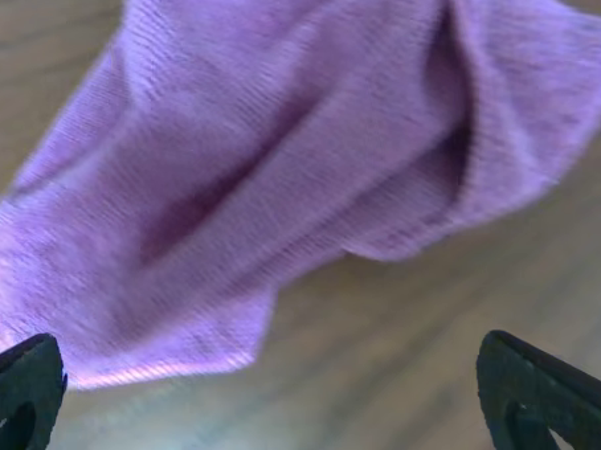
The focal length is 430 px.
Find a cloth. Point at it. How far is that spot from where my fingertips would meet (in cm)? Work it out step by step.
Where the fingertips would meet: at (262, 367), depth ≈ 9.5 cm
Cloth: at (294, 159), depth ≈ 11.5 cm
Forward = object depth − fingertip depth = 11.5 − 9.5 = 2.0 cm
Right of the fingertips ≈ 0.8 cm
Down from the fingertips ≈ -4.8 cm
Straight-line distance = √(forward² + right² + down²) = √(2.0² + 0.8² + (-4.8)²) = 5.3 cm
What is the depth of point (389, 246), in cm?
13.8
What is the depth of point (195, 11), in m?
0.116
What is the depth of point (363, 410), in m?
0.148
